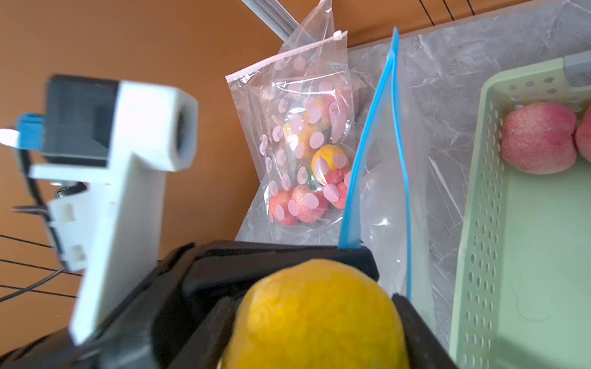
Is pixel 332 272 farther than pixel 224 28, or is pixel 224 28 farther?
pixel 224 28

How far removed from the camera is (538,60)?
319mm

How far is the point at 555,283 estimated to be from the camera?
0.247m

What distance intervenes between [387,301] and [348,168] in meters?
0.361

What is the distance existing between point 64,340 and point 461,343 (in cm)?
25.3

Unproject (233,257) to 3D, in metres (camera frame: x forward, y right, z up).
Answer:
(0.127, -0.026, -0.029)

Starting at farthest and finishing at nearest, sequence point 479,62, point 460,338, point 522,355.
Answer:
point 479,62, point 522,355, point 460,338

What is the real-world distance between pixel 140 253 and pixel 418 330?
4.23 inches

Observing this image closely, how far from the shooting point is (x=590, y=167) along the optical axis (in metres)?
0.251

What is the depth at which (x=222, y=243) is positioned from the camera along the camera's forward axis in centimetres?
14.5

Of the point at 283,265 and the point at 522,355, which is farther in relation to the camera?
the point at 522,355

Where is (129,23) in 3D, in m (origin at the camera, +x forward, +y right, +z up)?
(0.533, -0.317, 0.290)

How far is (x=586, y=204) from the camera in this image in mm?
246

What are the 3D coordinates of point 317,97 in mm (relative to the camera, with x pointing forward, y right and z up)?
(459, 38, 138)

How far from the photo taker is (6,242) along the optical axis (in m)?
0.513

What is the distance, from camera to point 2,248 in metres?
0.513

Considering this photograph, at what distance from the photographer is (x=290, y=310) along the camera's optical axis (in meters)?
0.073

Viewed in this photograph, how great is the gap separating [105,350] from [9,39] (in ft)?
1.981

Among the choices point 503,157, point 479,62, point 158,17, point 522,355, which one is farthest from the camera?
point 158,17

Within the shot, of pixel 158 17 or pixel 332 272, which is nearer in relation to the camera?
pixel 332 272

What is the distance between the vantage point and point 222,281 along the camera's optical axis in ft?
0.360

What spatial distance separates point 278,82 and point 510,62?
37.0cm
